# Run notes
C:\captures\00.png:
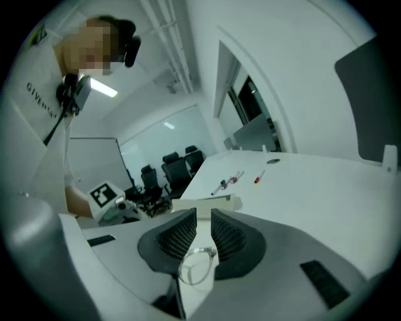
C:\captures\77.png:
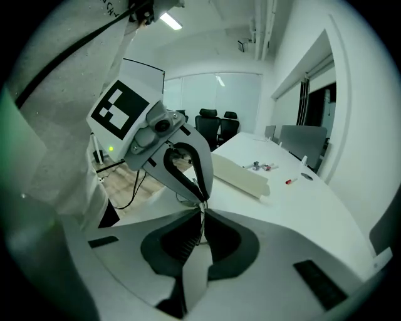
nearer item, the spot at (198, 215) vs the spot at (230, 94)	The spot at (198, 215)
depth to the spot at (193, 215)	0.3 ft
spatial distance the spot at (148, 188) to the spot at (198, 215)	5.5 ft
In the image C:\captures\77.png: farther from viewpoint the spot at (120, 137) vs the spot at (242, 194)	The spot at (242, 194)
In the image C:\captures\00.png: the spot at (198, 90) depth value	8.6 ft
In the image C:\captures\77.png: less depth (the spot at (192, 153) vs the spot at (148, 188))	The spot at (192, 153)
